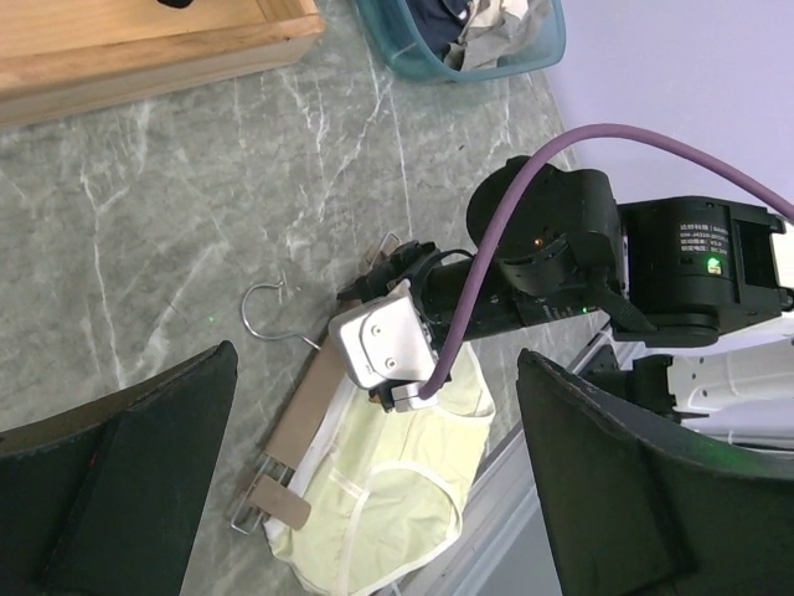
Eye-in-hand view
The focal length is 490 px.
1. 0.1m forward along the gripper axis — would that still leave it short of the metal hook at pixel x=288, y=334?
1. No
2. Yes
2
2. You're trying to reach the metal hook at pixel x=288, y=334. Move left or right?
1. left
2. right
1
